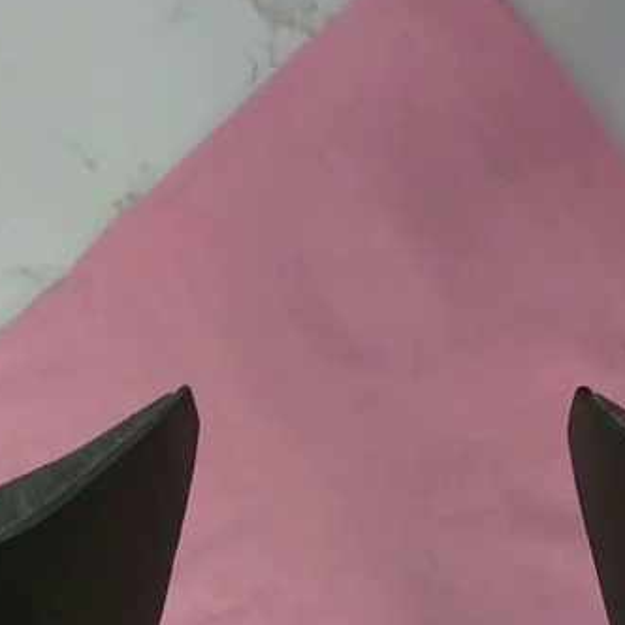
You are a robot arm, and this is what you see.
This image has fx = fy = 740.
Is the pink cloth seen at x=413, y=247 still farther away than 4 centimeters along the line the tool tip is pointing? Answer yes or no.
Yes
